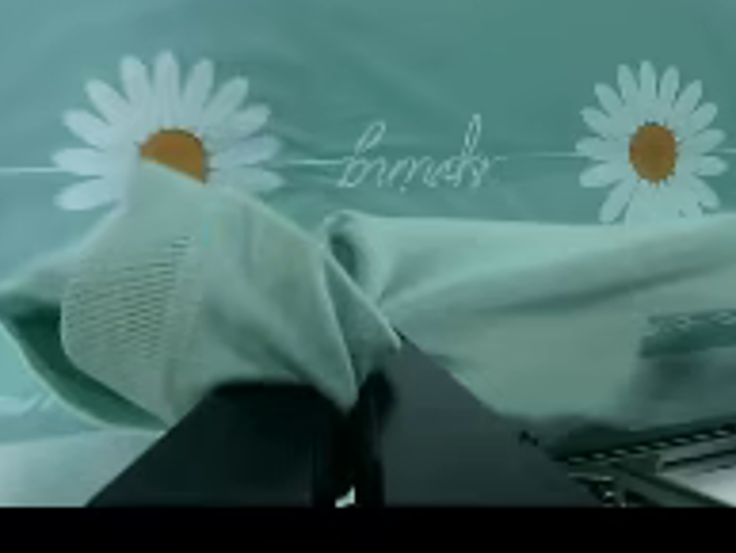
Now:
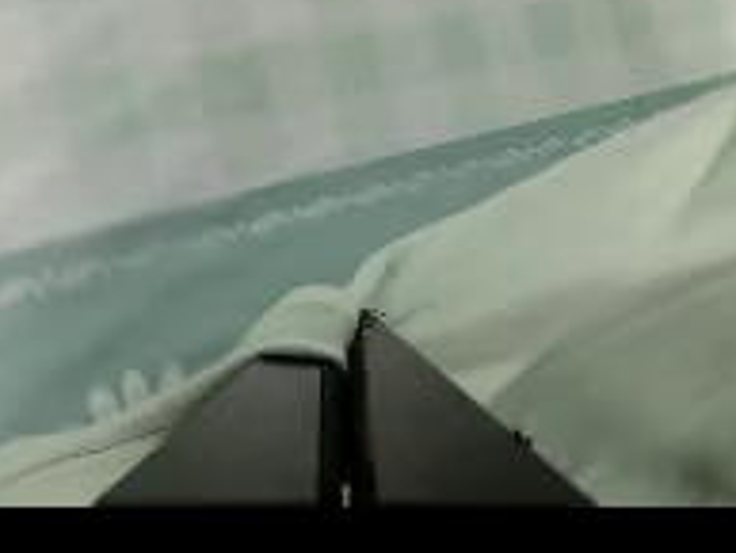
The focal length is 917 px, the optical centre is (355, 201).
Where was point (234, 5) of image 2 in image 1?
out of view
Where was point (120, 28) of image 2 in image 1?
out of view
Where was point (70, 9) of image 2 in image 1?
out of view
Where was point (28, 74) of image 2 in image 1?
out of view
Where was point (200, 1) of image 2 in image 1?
out of view
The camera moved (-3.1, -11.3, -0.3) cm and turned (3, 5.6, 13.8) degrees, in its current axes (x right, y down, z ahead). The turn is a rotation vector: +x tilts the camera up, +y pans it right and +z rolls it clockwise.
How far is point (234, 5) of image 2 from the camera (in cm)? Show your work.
Match in image 1: out of view, so can't triangulate
Depth ≈ 51.8 cm
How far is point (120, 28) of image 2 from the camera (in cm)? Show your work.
Match in image 1: out of view, so can't triangulate
Depth ≈ 48.6 cm
